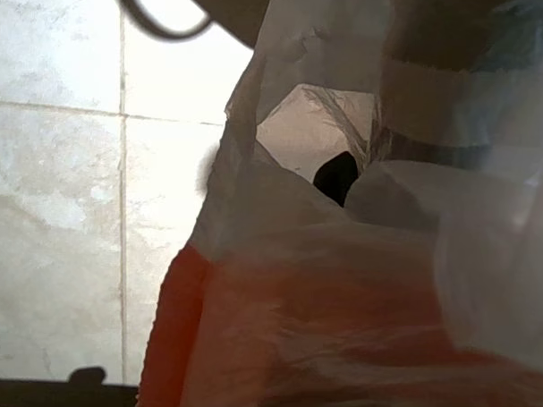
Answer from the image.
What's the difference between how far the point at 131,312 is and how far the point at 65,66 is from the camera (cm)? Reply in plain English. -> The depth of the point at 131,312 exceeds that of the point at 65,66 by 14.4 cm.
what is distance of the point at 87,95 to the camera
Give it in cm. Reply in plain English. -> The distance from the camera to the point at 87,95 is 39.2 cm.
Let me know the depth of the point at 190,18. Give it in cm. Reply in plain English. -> The z-distance from the camera to the point at 190,18 is 36.2 cm.
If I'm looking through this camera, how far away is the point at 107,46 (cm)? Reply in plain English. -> Measured from the camera, the point at 107,46 is 37.3 cm away.
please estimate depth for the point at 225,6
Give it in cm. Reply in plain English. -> The depth of the point at 225,6 is 35.8 cm.
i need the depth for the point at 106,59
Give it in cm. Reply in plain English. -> The distance from the camera to the point at 106,59 comes out to 37.8 cm.
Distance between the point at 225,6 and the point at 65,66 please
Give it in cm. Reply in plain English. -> A string stretched from the point at 225,6 to the point at 65,66 would measure 10.8 cm.
